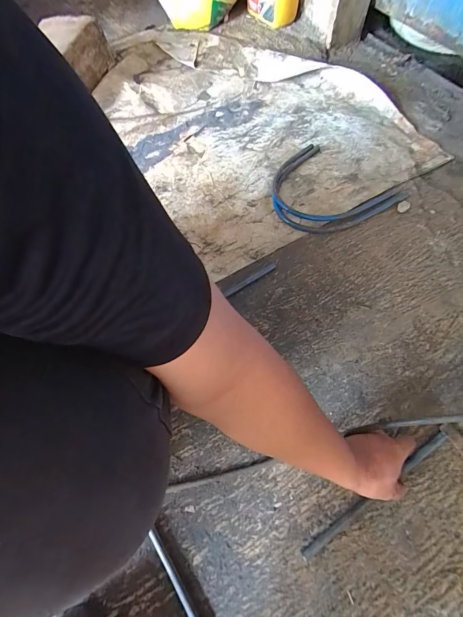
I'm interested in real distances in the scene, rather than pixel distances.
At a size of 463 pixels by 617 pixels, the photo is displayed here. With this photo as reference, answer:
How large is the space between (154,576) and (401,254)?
671 mm

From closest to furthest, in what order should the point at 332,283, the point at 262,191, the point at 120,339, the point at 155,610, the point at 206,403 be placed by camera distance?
the point at 120,339 < the point at 206,403 < the point at 155,610 < the point at 332,283 < the point at 262,191

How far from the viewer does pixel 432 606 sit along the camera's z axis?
1.293ft

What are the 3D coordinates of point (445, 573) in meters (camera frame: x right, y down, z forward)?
(0.275, 0.341, 0.408)

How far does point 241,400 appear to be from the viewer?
256 mm

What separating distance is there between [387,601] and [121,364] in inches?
18.79

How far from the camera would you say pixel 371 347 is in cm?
54.9

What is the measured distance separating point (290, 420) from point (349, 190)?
589 millimetres

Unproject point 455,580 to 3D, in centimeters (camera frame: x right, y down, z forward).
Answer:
(28.5, 34.7, 40.5)

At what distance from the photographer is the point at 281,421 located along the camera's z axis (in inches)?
10.81

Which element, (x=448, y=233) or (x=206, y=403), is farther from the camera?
(x=448, y=233)

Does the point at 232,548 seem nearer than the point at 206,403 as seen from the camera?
No

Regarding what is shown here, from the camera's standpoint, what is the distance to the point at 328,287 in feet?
2.002

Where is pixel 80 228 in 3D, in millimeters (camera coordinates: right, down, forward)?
(-60, -31, 125)

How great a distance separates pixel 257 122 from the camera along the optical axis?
82.6cm

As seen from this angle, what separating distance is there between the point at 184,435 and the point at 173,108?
82.4 cm

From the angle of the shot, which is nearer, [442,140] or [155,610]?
[155,610]

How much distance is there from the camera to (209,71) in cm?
89.1

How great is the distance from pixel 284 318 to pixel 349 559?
1.173 feet

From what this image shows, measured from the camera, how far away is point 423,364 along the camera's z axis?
53.2cm

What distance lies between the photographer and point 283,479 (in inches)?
18.39

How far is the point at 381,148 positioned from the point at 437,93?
0.290 metres

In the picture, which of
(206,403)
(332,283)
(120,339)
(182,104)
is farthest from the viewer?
(182,104)
